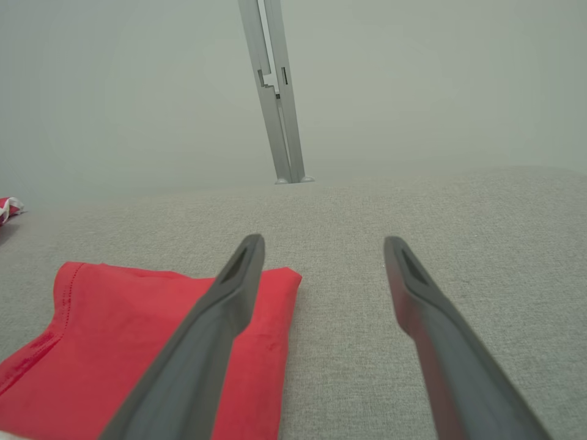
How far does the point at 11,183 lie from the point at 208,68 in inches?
29.36

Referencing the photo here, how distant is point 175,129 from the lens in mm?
766

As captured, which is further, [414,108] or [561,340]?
[414,108]

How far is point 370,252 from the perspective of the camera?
0.999 feet

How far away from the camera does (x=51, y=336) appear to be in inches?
10.11

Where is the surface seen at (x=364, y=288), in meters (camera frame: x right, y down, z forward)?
(0.064, 0.061, 0.266)

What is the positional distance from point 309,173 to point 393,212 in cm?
44.9

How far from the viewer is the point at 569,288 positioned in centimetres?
23.5

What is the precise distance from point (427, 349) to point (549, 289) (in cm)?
24.9

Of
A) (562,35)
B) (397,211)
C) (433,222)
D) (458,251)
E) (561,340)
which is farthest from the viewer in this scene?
(562,35)

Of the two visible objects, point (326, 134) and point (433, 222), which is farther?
point (326, 134)

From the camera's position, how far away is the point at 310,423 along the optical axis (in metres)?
0.192

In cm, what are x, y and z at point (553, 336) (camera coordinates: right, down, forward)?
(19.0, 8.6, 20.5)

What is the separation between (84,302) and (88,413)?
95 mm

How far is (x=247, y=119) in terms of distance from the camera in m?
0.728

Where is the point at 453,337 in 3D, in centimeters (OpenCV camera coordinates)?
(3.7, 2.7, 6.7)

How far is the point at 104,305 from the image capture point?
9.95 inches

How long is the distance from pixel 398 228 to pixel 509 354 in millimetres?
160

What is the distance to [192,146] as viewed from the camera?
78.6 centimetres

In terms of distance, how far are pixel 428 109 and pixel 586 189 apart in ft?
1.216

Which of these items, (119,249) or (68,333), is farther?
(119,249)

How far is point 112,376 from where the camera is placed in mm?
216

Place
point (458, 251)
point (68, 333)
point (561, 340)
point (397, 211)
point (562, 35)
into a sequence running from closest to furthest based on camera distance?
point (561, 340), point (68, 333), point (458, 251), point (397, 211), point (562, 35)
